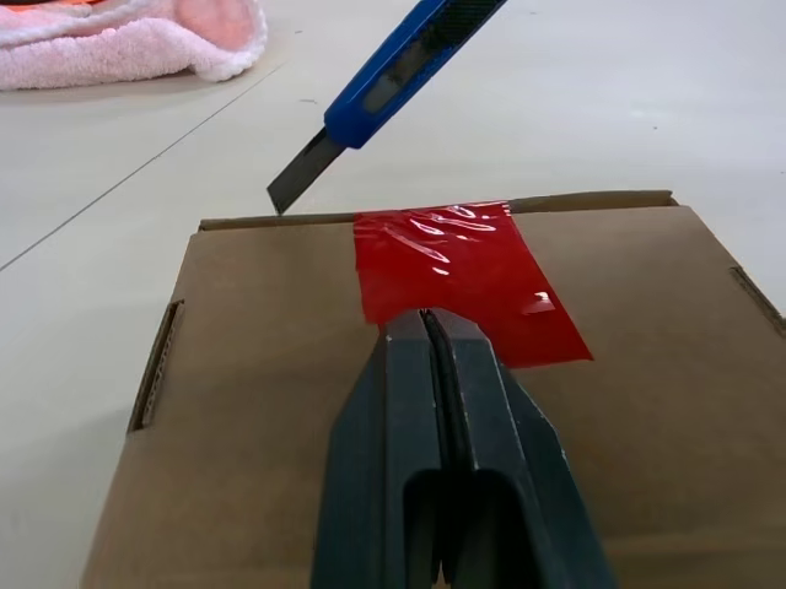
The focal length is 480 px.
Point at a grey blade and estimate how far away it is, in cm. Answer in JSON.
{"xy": [323, 150], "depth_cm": 14.0}
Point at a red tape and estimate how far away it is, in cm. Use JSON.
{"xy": [462, 260], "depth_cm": 12.6}
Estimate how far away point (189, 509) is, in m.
0.081
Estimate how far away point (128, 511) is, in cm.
8.2
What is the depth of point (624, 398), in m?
0.096
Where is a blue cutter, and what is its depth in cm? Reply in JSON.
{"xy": [437, 25], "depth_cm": 10.7}
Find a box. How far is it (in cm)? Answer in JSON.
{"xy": [669, 423], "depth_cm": 9.2}
